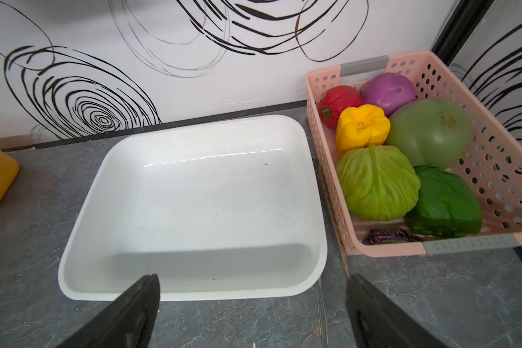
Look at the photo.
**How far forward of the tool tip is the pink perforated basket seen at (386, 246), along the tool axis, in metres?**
0.084

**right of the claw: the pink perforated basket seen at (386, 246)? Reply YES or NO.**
YES

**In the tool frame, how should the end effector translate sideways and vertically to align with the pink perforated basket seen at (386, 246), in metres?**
0.136 to the right / 0.063 down

